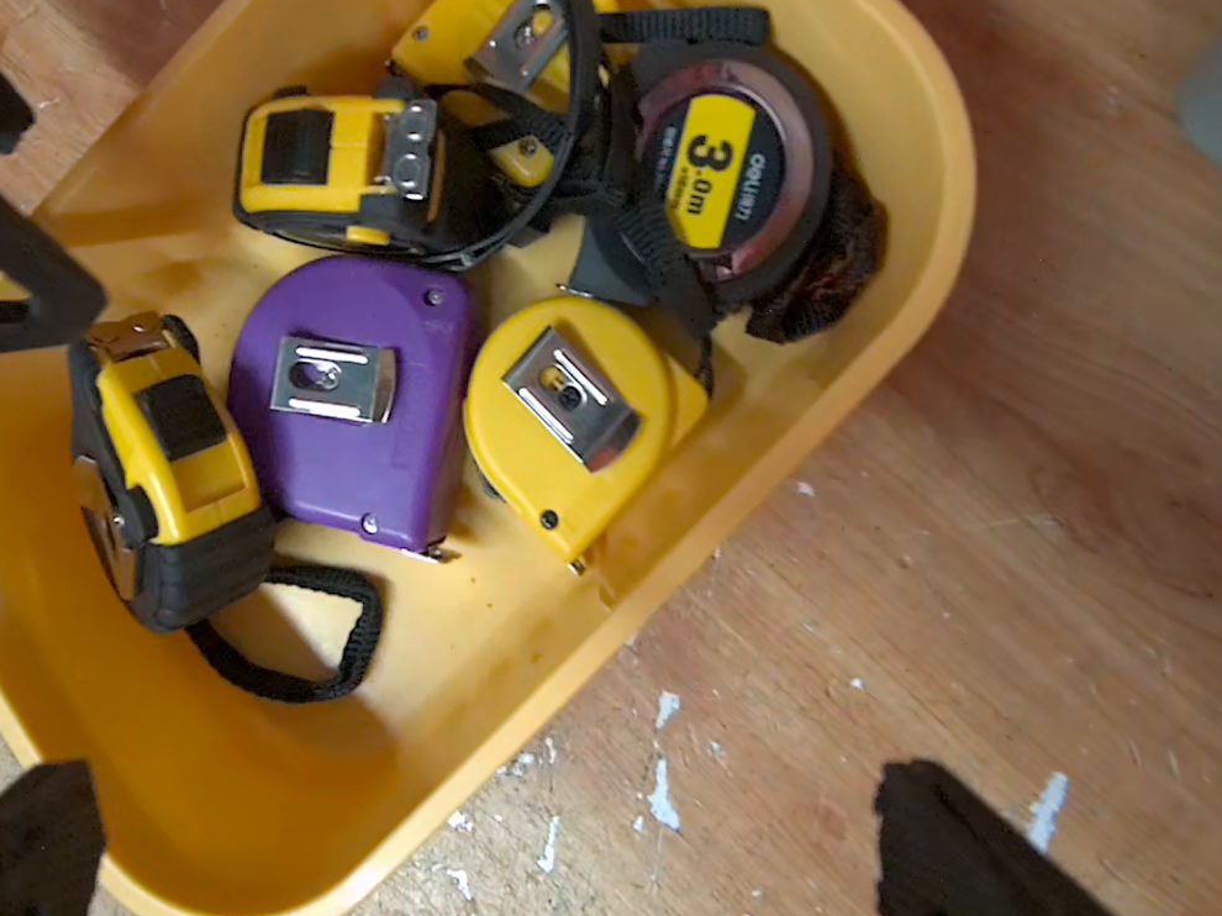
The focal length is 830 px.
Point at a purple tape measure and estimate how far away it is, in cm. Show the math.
Pixel: (356, 398)
Edges: (229, 380), (460, 415)
Span in the image = √((460 - 229)² + (415 - 380)²) = 234 px
Real span ≈ 6.5 cm
Distance from the camera = focal length × real span / span in the image = 830 × 6.5 / 234 = 23.1 cm
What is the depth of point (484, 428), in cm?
20.9
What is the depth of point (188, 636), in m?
0.247
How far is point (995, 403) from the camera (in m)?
0.216
